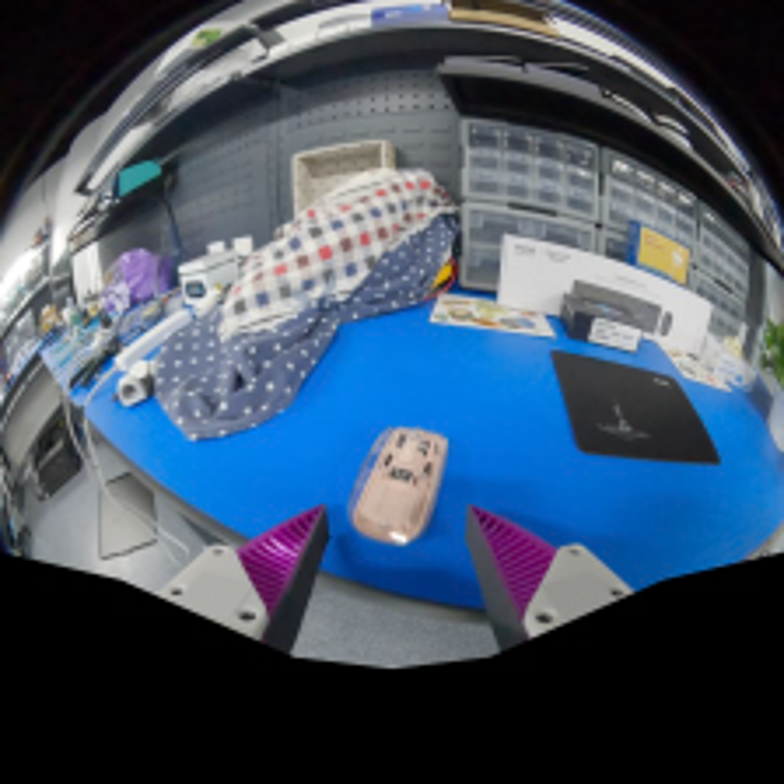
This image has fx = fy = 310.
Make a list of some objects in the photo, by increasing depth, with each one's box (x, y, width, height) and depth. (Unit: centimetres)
- beige computer mouse: [350, 427, 98, 119]; 21.3 cm
- polka dot cloth: [154, 214, 304, 227]; 34.2 cm
- clear plastic drawer cabinet: [462, 119, 136, 101]; 43.6 cm
- white product box: [497, 234, 213, 120]; 49.2 cm
- clear plastic drawer cabinet: [458, 203, 137, 87]; 52.6 cm
- printed paper card: [430, 294, 126, 42]; 53.0 cm
- woven basket: [290, 140, 106, 74]; 66.4 cm

